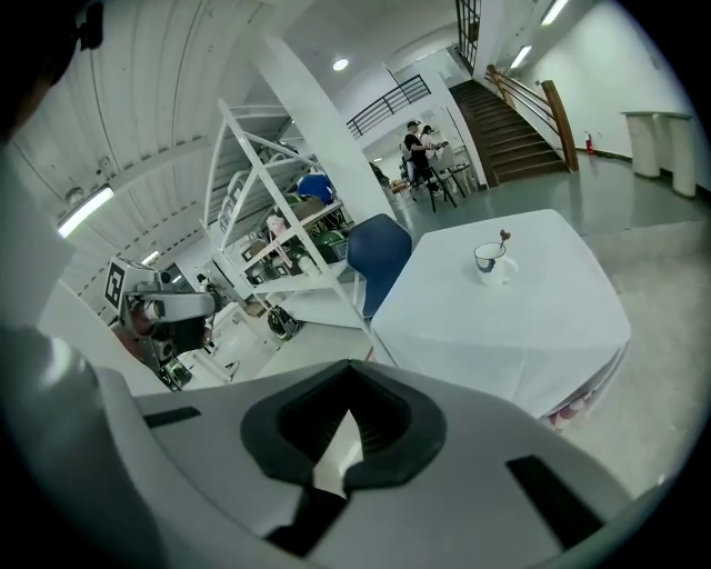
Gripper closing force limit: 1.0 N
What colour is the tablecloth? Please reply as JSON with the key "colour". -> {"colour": "white"}
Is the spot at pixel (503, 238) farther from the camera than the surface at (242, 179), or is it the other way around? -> surface at (242, 179)
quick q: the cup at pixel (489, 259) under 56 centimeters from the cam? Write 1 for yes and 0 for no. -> 1
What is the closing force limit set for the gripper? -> The gripper's closing force limit is 1.0 N.
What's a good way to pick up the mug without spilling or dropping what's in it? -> Grip the handle, keep it upright.
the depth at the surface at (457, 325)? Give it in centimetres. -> 34.6
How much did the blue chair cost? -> Can't tell from a photo.
